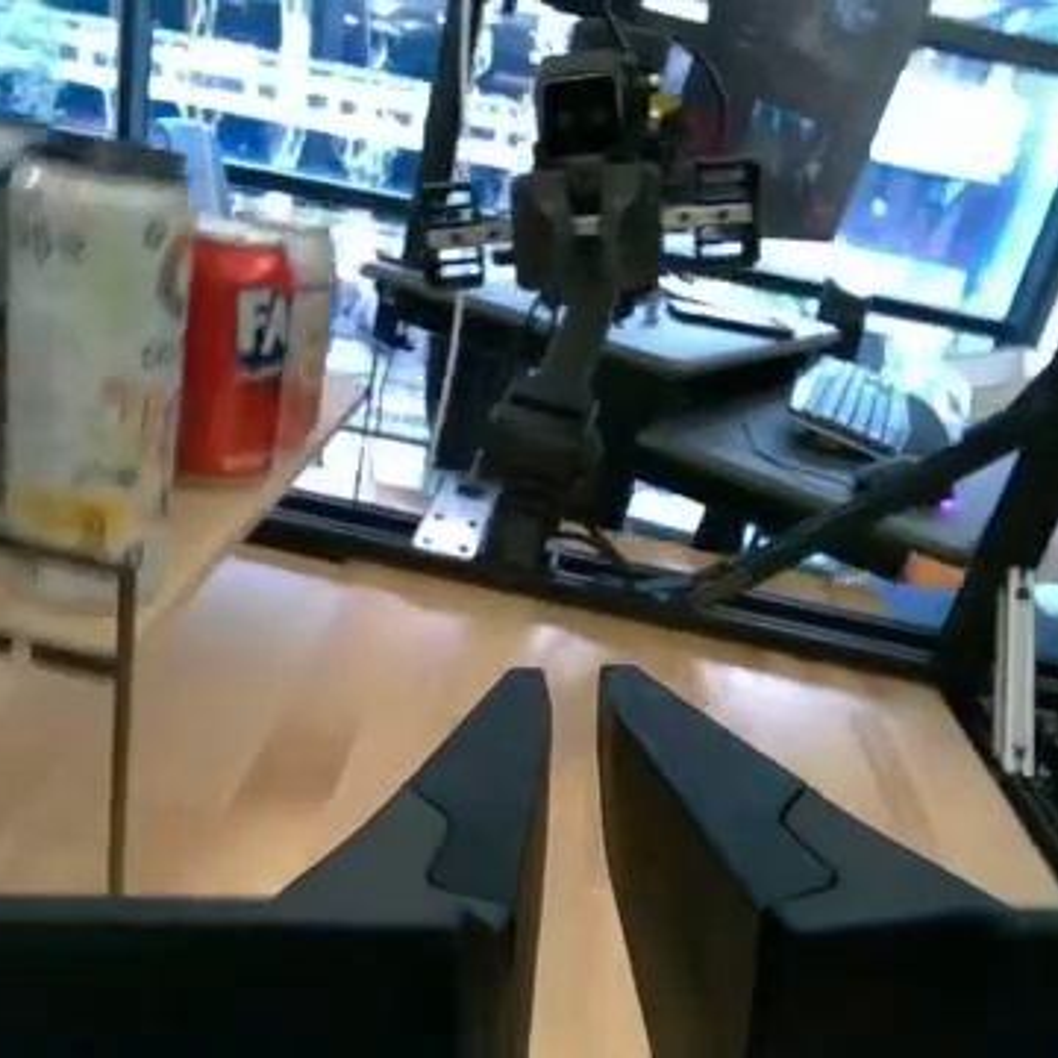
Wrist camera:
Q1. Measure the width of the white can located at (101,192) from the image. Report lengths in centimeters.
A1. 5.4cm.

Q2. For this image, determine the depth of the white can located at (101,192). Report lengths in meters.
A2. 0.287m.

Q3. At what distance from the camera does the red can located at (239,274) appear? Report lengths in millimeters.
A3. 426mm.

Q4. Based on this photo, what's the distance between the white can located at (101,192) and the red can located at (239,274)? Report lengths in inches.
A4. 5.5in.

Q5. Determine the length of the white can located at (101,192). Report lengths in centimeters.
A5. 13.7cm.

